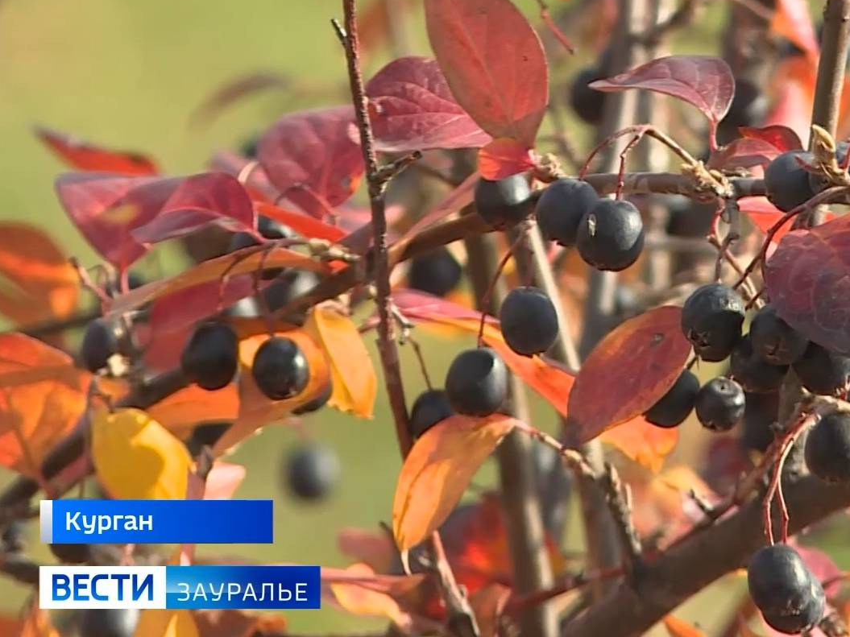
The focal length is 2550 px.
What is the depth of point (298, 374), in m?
0.389
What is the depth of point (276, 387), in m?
0.388
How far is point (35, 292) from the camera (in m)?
0.487
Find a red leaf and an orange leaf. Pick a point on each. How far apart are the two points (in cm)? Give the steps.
Red leaf: pixel (487, 53), depth ≈ 36.6 cm
Orange leaf: pixel (441, 473), depth ≈ 38.2 cm
Difference across the image ≈ 6.2 cm
Depth difference = 38.2 - 36.6 = 1.6 cm
Straight-line distance = sqrt(difference across the image^2 + depth difference^2) = sqrt(6.2^2 + 1.6^2) = 6.4 cm
